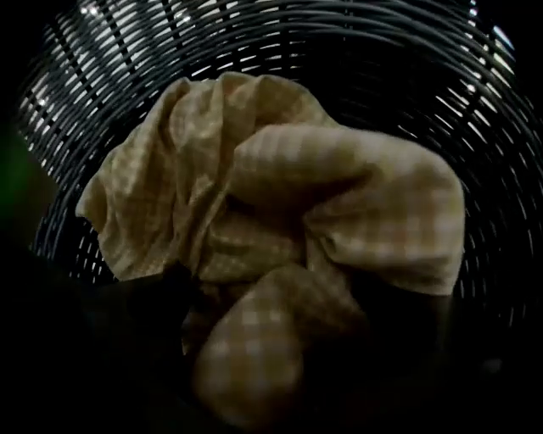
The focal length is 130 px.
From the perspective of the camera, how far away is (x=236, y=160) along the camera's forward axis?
88 mm
